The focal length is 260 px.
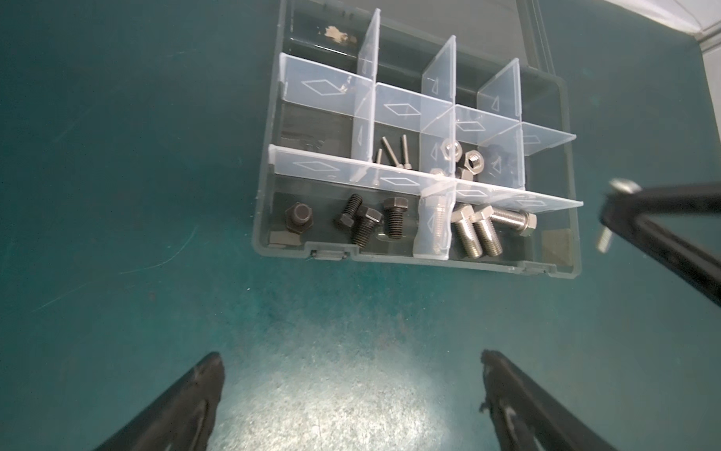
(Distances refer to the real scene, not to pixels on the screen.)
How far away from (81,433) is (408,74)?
14.89 inches

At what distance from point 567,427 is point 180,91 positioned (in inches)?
11.39

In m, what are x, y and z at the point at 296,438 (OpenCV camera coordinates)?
(-0.050, 0.155, 0.208)

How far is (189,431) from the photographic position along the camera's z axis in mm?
79

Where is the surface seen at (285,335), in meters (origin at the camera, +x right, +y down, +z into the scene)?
(-0.061, 0.083, 0.215)

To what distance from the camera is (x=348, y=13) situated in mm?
222

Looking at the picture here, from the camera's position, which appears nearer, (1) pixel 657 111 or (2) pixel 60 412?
(2) pixel 60 412

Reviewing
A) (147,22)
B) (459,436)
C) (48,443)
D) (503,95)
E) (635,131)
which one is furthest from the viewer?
(635,131)

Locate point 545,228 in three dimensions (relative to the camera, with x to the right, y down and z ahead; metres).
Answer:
(0.198, 0.003, 0.291)

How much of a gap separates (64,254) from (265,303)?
0.139 metres

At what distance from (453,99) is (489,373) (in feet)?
0.660

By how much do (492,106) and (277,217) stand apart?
0.805ft

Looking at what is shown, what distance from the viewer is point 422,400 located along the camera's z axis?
0.243m

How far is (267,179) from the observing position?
0.598 ft

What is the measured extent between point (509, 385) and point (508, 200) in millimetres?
205

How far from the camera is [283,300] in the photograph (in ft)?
0.713

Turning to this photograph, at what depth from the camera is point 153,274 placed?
191mm

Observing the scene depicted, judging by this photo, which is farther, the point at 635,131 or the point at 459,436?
the point at 635,131

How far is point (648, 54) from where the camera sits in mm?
434

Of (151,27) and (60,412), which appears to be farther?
(151,27)

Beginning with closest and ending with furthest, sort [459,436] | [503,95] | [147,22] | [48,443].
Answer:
1. [48,443]
2. [147,22]
3. [459,436]
4. [503,95]

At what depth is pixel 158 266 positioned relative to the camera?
0.634ft

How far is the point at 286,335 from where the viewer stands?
0.215 meters
